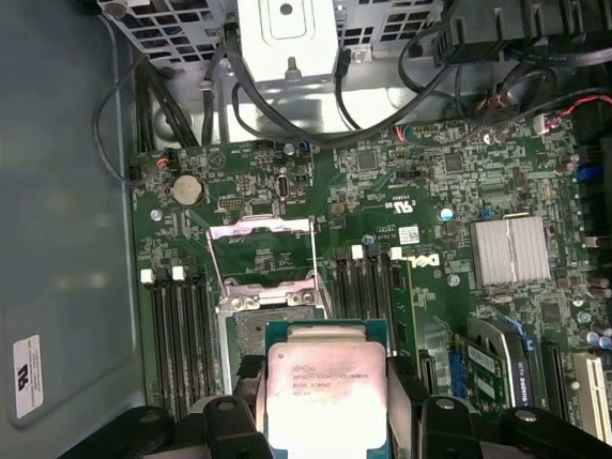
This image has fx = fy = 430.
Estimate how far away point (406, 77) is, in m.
0.278
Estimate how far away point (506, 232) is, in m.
0.274
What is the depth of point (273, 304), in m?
0.279
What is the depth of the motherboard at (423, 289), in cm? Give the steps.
True size ≈ 30.7 cm
Endpoints: (139, 293), (609, 288)
Apparent size = sqrt((609 - 139)^2 + (293 - 288)^2) = 470 px
Distance from the camera = focal length * true size / apparent size = 430 * 30.7 / 470 = 28.1 cm
